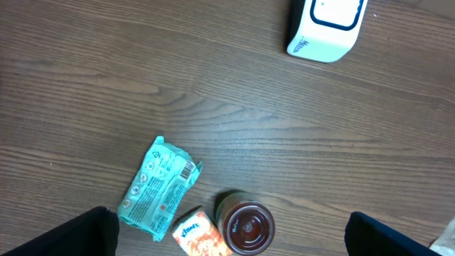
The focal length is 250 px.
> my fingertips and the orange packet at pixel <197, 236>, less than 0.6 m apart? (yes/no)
Yes
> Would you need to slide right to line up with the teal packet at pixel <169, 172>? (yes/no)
No
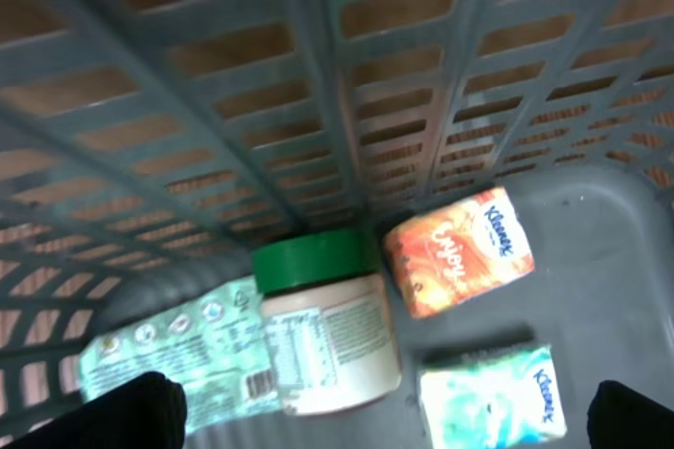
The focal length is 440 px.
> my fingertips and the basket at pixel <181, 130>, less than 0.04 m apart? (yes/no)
No
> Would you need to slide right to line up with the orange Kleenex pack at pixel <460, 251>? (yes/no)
Yes
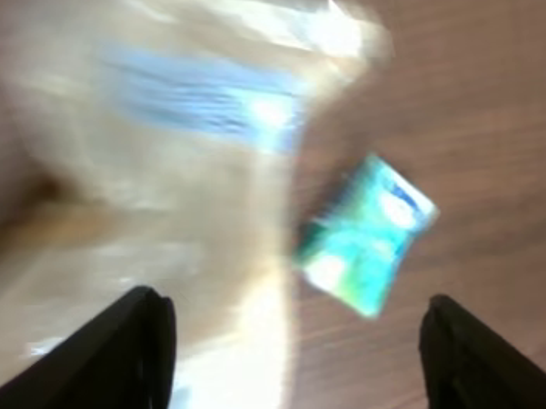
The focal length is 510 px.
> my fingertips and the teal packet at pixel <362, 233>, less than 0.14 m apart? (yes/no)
No
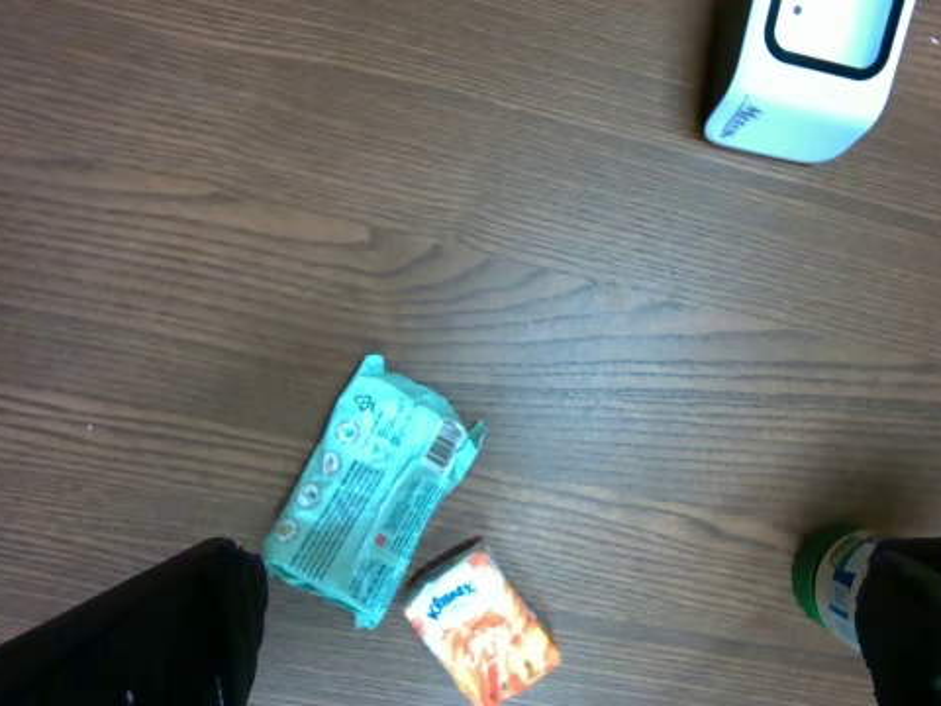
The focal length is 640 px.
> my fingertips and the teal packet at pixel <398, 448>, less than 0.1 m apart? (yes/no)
No
